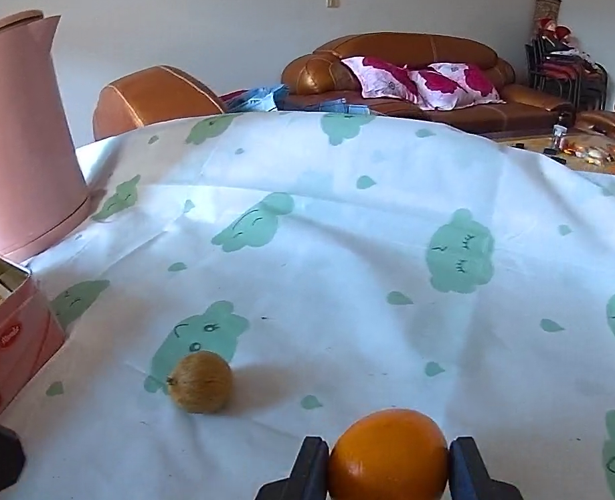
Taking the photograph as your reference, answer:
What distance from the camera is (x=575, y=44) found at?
3149mm

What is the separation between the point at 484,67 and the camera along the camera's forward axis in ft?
9.54

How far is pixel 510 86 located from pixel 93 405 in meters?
3.55

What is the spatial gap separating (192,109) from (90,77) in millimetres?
1309

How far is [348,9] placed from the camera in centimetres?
256.9

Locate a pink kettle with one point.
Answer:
[7, 144]

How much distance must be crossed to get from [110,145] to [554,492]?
0.50m

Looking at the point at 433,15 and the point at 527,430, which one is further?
the point at 433,15

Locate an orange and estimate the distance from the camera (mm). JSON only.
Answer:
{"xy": [386, 470], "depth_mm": 94}

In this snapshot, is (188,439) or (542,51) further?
(542,51)

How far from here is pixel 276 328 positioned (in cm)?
20.5

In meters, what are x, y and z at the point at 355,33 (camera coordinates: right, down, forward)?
(0.258, -1.584, 2.668)

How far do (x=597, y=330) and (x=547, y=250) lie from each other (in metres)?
0.06

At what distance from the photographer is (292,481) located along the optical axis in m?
0.09

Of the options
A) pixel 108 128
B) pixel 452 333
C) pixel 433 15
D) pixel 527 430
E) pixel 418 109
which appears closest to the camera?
pixel 527 430

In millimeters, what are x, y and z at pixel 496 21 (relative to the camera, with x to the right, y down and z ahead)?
(1585, -2265, 3162)

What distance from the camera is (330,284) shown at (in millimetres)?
230

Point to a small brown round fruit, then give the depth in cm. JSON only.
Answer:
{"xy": [201, 381], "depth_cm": 15.6}

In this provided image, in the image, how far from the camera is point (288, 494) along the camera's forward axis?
0.269 ft

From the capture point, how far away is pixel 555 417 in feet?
0.46
